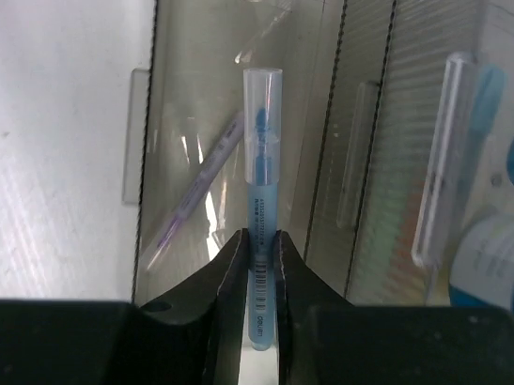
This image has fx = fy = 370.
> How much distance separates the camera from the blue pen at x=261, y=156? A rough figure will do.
Around 12 centimetres
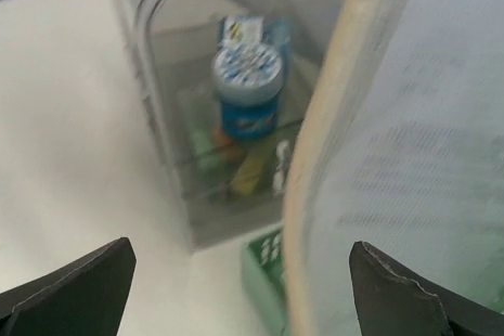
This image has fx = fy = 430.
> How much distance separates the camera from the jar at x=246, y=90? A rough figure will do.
Around 38 centimetres
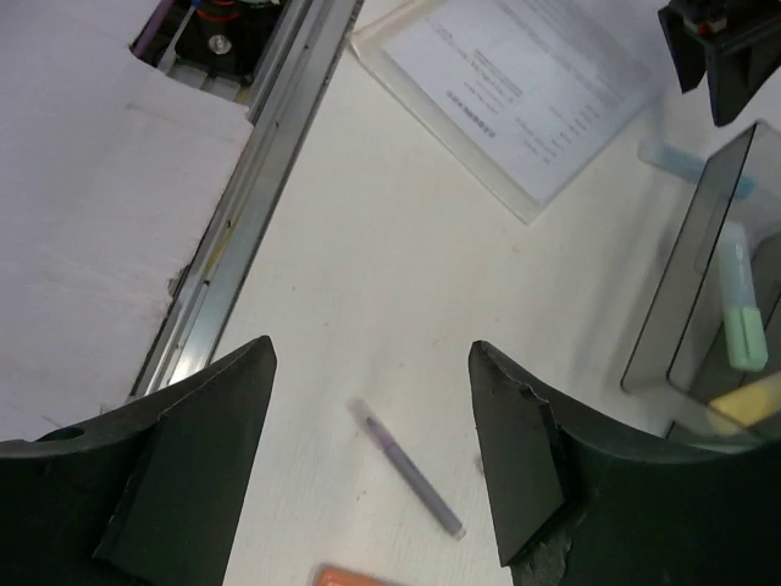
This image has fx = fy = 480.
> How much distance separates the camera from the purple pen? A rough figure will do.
Around 34 centimetres
